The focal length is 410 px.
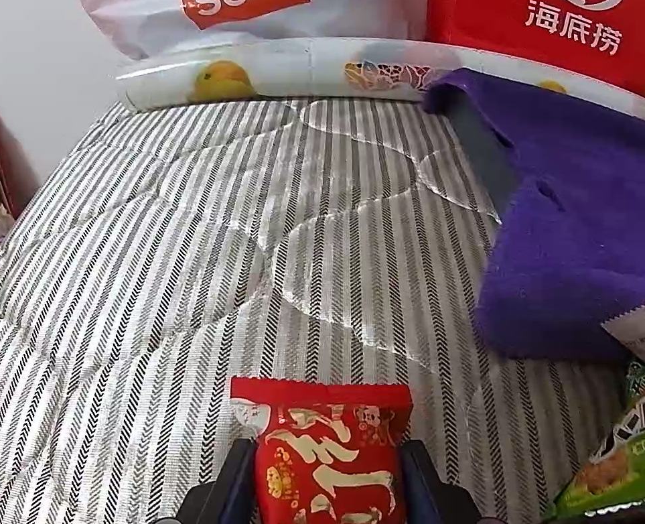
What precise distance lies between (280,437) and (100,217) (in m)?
0.174

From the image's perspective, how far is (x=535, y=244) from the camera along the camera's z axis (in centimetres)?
13.3

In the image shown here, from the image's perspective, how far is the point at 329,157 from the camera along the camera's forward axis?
0.775 ft

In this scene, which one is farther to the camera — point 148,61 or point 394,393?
point 148,61

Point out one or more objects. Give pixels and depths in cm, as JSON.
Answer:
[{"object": "striped quilted bedspread", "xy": [174, 283], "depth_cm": 16.9}]

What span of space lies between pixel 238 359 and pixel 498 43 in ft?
1.100

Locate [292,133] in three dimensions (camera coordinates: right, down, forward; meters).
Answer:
(-0.019, -0.084, 0.259)

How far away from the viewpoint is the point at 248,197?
0.692 ft

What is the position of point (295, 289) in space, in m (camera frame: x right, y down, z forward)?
(-0.011, 0.011, 0.166)

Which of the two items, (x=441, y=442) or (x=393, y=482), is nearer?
(x=393, y=482)

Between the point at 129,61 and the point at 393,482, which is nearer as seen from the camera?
the point at 393,482

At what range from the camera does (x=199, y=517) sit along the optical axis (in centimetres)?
7.0

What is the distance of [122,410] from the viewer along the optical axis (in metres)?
0.126

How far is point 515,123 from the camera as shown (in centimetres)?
26.0

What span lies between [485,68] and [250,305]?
24.2cm

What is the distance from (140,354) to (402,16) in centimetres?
32.9

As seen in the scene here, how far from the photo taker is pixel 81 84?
0.426 meters

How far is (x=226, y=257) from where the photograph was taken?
180 millimetres
